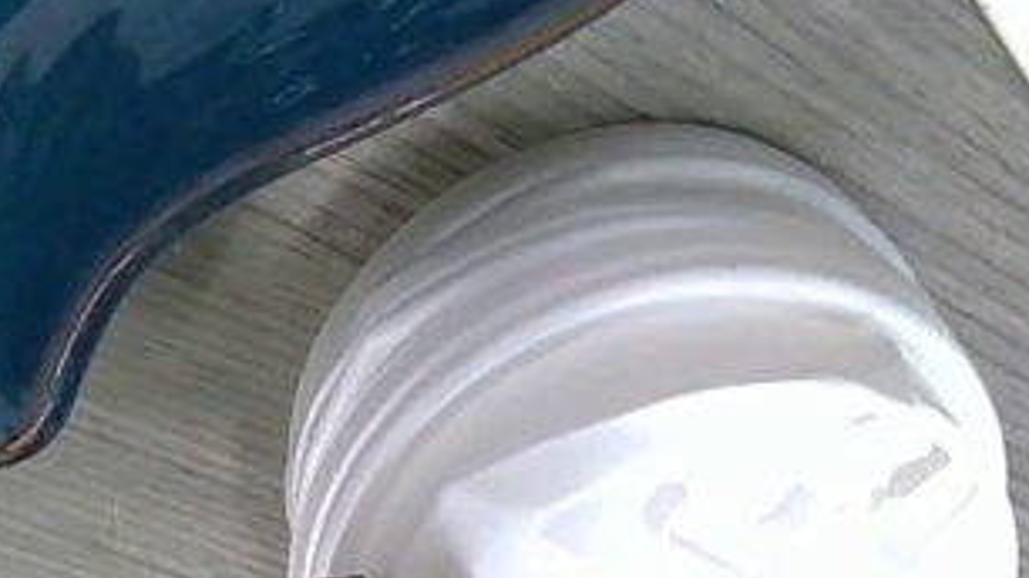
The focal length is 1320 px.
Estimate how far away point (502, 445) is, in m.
0.140
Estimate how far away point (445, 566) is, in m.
0.144
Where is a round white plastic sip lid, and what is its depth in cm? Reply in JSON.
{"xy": [640, 401], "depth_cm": 13.6}
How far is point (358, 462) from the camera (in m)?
0.150
